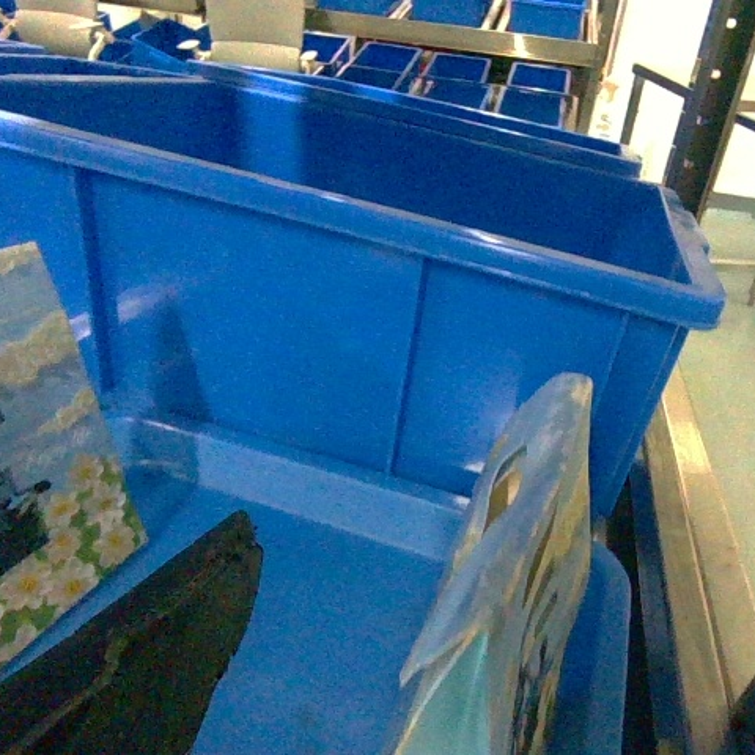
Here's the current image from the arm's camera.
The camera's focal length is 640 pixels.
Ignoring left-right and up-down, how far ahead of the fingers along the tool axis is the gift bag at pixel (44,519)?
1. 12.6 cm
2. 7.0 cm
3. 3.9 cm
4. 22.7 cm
1
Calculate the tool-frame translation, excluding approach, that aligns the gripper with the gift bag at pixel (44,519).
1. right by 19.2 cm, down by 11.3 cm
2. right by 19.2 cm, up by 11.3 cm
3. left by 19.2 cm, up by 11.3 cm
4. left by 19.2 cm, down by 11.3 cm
4
